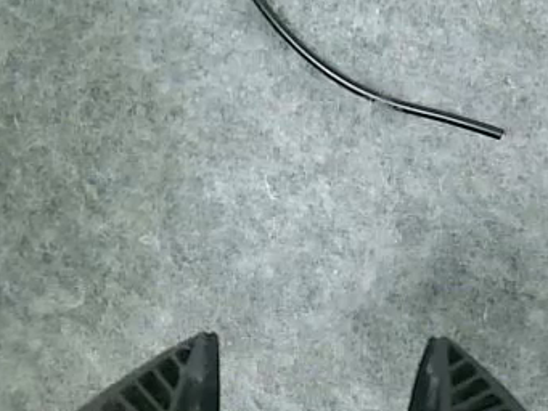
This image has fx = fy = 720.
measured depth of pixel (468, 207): 22.1 cm
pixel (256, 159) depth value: 22.5 cm
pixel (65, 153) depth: 22.7 cm
